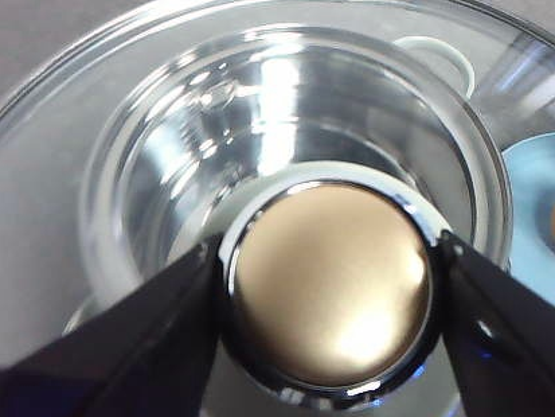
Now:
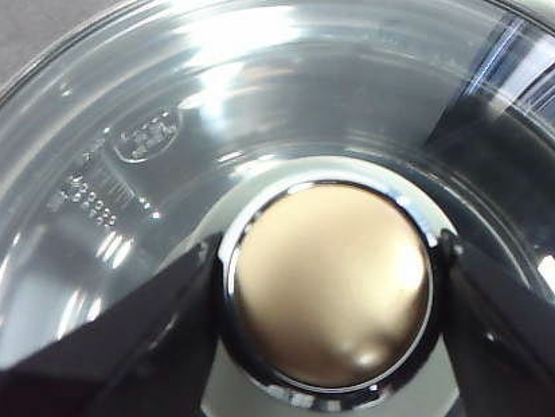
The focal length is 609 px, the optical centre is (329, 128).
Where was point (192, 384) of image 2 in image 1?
on the gripper
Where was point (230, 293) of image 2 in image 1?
moved
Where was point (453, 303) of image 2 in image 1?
on the gripper
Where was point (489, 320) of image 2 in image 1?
on the gripper
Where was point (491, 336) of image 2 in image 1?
on the gripper
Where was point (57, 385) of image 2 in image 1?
on the gripper
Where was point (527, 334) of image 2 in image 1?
on the gripper
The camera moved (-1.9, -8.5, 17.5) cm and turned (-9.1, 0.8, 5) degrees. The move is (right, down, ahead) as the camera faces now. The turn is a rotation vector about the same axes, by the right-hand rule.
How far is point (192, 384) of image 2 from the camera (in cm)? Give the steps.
In image 1: it moves with the camera, so can't triangulate
Estimated depth: about 10.3 cm
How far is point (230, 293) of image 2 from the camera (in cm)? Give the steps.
In image 1: it moved, so can't triangulate
Estimated depth: about 11.0 cm
